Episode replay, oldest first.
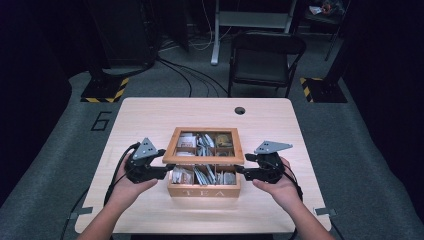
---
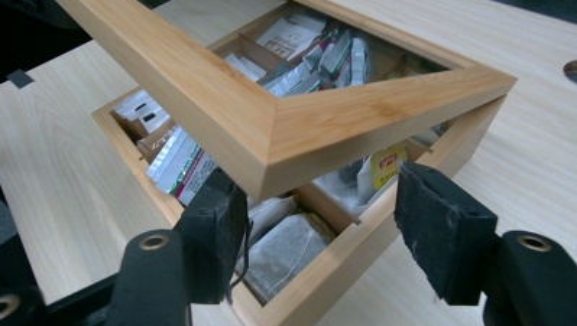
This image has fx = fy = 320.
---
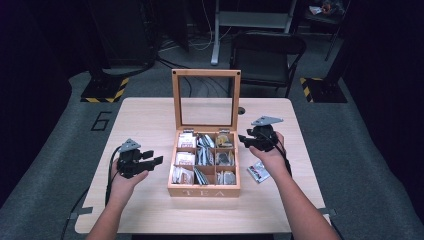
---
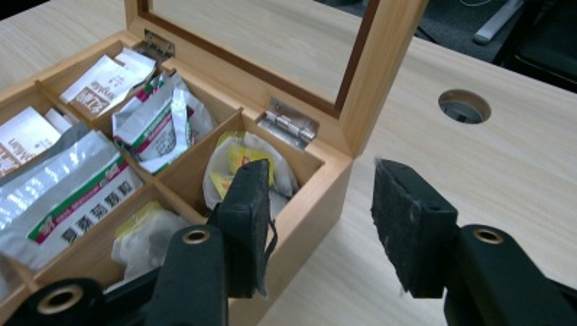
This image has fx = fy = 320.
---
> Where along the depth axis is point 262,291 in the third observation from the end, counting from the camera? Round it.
7 in
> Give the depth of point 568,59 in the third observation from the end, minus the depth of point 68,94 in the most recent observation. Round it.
4 in
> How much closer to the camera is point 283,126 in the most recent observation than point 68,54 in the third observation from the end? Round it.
11 in
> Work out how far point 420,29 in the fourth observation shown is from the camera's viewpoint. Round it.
58 in
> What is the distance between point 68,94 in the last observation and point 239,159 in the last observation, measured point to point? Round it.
6 in
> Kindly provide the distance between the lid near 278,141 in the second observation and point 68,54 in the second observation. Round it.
21 in
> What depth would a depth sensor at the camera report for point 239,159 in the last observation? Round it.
8 in
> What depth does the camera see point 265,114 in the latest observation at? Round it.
8 in
